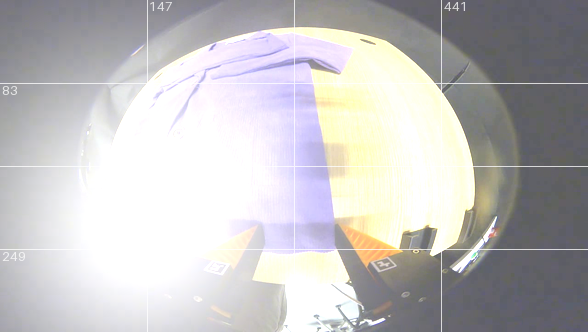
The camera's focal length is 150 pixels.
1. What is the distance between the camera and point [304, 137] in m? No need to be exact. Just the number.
0.15
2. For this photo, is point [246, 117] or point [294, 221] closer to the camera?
point [294, 221]
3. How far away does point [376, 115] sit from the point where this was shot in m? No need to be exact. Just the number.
0.16
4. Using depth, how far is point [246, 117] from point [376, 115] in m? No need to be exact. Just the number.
0.16
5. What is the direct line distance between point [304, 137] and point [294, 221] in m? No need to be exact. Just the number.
0.09
